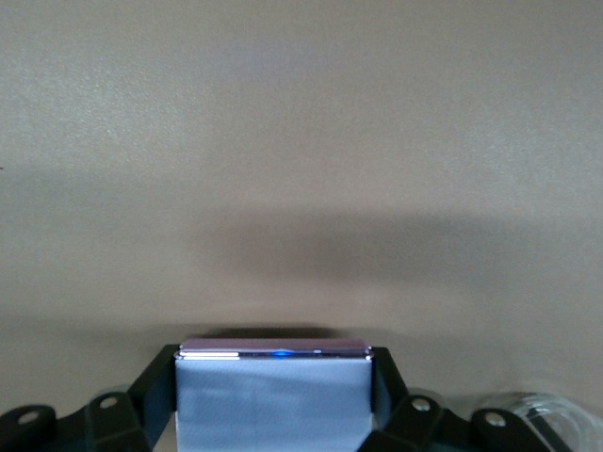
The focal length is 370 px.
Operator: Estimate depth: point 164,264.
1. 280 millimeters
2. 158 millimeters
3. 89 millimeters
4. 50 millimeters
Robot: 2.
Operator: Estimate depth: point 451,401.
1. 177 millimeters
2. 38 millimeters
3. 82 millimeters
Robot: 1.
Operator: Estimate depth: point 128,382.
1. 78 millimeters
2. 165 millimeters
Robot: 2.
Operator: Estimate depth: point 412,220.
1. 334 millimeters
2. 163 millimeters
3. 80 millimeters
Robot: 2.
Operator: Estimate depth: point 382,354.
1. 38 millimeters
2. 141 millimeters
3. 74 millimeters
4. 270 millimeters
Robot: 2.
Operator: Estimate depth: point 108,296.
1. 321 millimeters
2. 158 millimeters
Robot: 2.
